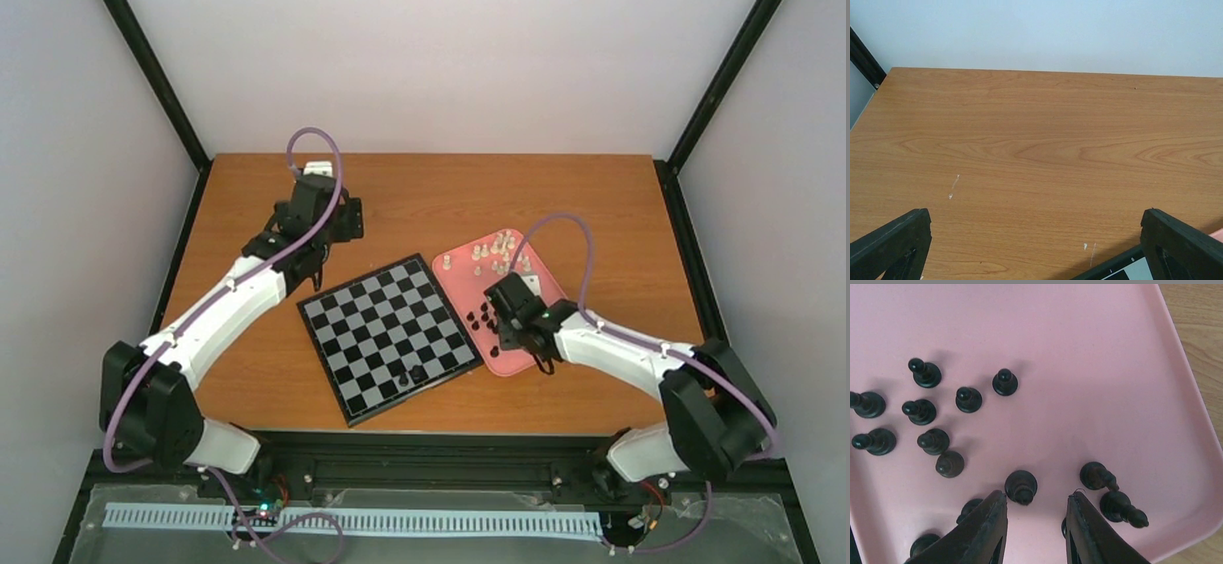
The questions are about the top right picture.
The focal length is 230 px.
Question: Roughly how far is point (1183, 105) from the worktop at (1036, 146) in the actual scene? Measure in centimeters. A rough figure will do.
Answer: ~29 cm

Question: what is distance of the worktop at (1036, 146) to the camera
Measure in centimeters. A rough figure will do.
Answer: ~38 cm

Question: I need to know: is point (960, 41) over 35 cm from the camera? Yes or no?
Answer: yes

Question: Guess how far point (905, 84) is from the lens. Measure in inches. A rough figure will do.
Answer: ~19 in

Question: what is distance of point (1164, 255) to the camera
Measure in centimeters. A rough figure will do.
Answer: ~8 cm

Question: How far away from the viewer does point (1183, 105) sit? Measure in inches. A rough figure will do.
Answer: ~17 in

